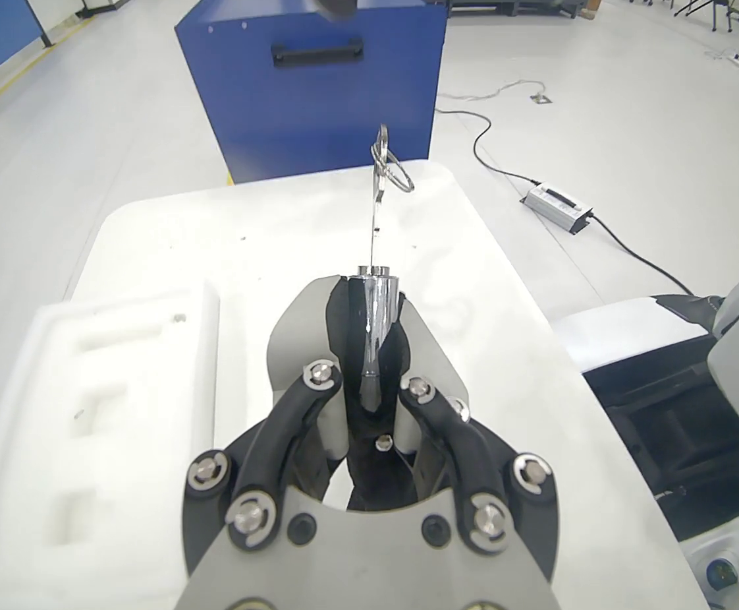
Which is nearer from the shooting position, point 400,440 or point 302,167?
point 400,440

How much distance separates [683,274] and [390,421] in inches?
67.28

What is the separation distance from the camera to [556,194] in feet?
4.562

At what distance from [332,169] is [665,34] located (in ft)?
16.860

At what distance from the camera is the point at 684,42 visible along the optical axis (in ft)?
9.999

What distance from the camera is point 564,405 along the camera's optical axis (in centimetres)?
31.4

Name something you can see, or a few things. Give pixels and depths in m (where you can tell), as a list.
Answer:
- blue cabinet (309, 93): 0.519 m
- lock (377, 313): 0.105 m
- key ring (398, 173)

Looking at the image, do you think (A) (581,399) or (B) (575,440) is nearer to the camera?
(B) (575,440)

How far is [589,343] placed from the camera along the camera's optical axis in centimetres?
63.7

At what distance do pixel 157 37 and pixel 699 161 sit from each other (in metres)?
4.815

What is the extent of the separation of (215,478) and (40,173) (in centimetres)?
260.2

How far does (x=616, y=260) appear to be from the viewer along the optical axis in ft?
4.115

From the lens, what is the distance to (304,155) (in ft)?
1.960

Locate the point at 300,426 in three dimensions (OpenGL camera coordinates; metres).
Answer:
(-0.016, -0.028, -0.073)

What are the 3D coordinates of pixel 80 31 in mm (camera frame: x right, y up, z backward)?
(-3698, 3493, -3603)

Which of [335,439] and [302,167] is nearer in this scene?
[335,439]

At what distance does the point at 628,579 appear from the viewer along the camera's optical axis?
8.84 inches

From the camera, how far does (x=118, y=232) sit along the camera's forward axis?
48.9cm
